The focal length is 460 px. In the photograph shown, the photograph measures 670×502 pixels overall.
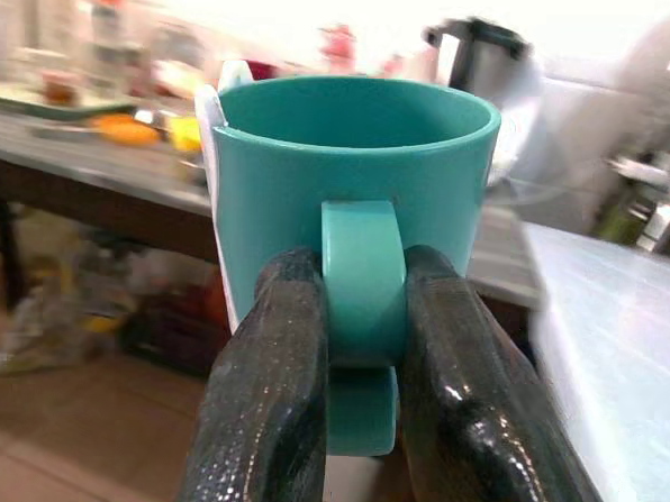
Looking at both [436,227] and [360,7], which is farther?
[360,7]

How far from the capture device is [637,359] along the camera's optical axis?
39.1 cm

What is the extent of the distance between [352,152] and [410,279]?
27 mm

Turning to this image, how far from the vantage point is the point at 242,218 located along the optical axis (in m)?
0.106

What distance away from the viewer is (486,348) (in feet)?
0.204

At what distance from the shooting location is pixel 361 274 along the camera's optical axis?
0.079m

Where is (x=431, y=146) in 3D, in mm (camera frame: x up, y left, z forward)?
(21, -19, 91)

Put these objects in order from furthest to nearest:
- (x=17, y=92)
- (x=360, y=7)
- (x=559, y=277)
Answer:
(x=360, y=7) > (x=17, y=92) > (x=559, y=277)

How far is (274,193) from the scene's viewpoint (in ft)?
0.314

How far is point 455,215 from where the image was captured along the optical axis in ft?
0.349

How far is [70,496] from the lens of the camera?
91.0 cm

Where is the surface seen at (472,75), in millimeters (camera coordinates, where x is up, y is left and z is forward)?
(326, -256, 850)

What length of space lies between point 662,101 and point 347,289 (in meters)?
1.036

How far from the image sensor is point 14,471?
0.936 m

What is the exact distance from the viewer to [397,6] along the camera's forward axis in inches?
41.88

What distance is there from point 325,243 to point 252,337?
2.6 centimetres

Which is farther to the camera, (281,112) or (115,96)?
(115,96)

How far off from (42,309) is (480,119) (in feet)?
4.343

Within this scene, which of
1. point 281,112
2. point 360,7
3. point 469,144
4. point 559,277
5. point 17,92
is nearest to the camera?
point 469,144

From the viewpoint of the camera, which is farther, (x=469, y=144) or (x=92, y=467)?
(x=92, y=467)

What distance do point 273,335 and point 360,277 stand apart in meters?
0.021

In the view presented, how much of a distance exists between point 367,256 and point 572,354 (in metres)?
0.373

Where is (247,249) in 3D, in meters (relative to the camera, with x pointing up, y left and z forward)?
(0.000, 0.021, 0.112)
